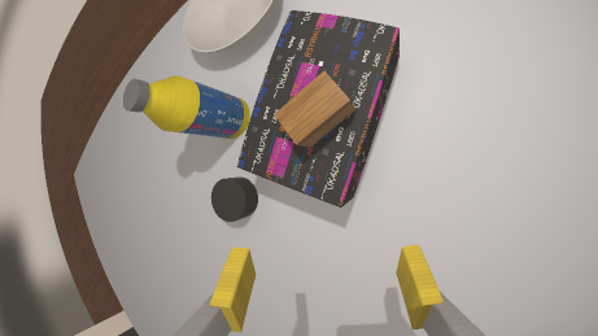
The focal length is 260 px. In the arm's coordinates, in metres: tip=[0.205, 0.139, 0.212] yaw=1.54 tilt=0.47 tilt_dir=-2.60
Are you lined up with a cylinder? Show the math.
Cylinder: pixel (233, 199)
Spot straight below the gripper: (366, 205)
Error right in the image ~ -0.161 m
Error up in the image ~ 0.007 m
Image right, in the arm's axes = (cos(yaw), sin(yaw)) = (cos(1.54), sin(1.54)) = (0.031, 1.000)
Image up, in the arm's axes = (-sin(yaw), cos(yaw)) = (-1.000, 0.031)
Move = error right * image right + error up * image up = -0.161 * (0.031, 1.000) + 0.007 * (-1.000, 0.031) = (-0.012, -0.161) m
Goal = tip + move = (0.205, 0.139) + (-0.012, -0.161) = (0.193, -0.022) m
Length of the move = sqrt((-0.012)**2 + (-0.161)**2) = 0.161 m
Lined up (within 0.02 m)? 0.161 >= 0.02, so no
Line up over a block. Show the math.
Block: pixel (314, 111)
Spot straight below the gripper: (366, 205)
Error right in the image ~ -0.029 m
Error up in the image ~ 0.091 m
Image right, in the arm's axes = (cos(yaw), sin(yaw)) = (cos(1.54), sin(1.54)) = (0.031, 1.000)
Image up, in the arm's axes = (-sin(yaw), cos(yaw)) = (-1.000, 0.031)
Move = error right * image right + error up * image up = -0.029 * (0.031, 1.000) + 0.091 * (-1.000, 0.031) = (-0.092, -0.026) m
Goal = tip + move = (0.205, 0.139) + (-0.092, -0.026) = (0.113, 0.113) m
Length of the move = sqrt((-0.092)**2 + (-0.026)**2) = 0.096 m
Lined up before the move (within 0.02 m)? 0.096 >= 0.02, so no
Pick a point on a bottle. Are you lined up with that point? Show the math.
Bottle: pixel (188, 107)
Spot straight below the gripper: (366, 205)
Error right in the image ~ -0.158 m
Error up in the image ~ 0.108 m
Image right, in the arm's axes = (cos(yaw), sin(yaw)) = (cos(1.54), sin(1.54)) = (0.031, 1.000)
Image up, in the arm's axes = (-sin(yaw), cos(yaw)) = (-1.000, 0.031)
Move = error right * image right + error up * image up = -0.158 * (0.031, 1.000) + 0.108 * (-1.000, 0.031) = (-0.113, -0.155) m
Goal = tip + move = (0.205, 0.139) + (-0.113, -0.155) = (0.092, -0.016) m
Length of the move = sqrt((-0.113)**2 + (-0.155)**2) = 0.192 m
Lined up (within 0.02 m)? 0.192 >= 0.02, so no
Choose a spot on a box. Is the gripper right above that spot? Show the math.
Box: pixel (357, 74)
Spot straight below the gripper: (366, 205)
Error right in the image ~ 0.001 m
Error up in the image ~ 0.131 m
Image right, in the arm's axes = (cos(yaw), sin(yaw)) = (cos(1.54), sin(1.54)) = (0.031, 1.000)
Image up, in the arm's axes = (-sin(yaw), cos(yaw)) = (-1.000, 0.031)
Move = error right * image right + error up * image up = 0.001 * (0.031, 1.000) + 0.131 * (-1.000, 0.031) = (-0.131, 0.005) m
Goal = tip + move = (0.205, 0.139) + (-0.131, 0.005) = (0.074, 0.144) m
Length of the move = sqrt((-0.131)**2 + 0.005**2) = 0.131 m
Lined up (within 0.02 m)? 0.131 >= 0.02, so no
